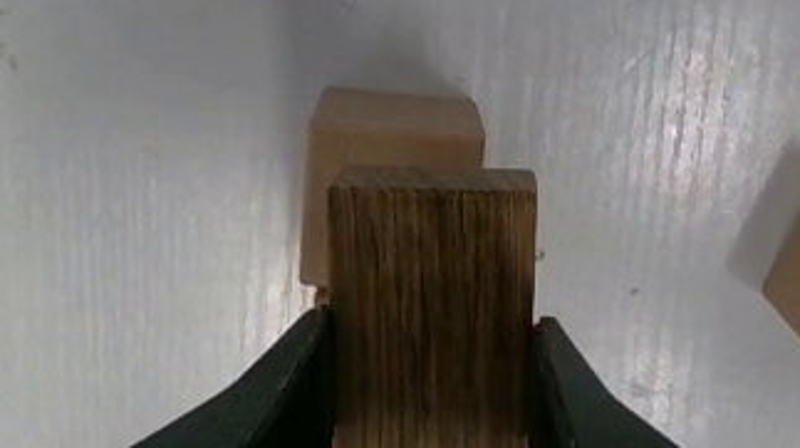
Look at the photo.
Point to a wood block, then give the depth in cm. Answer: (432, 357), 14.2 centimetres
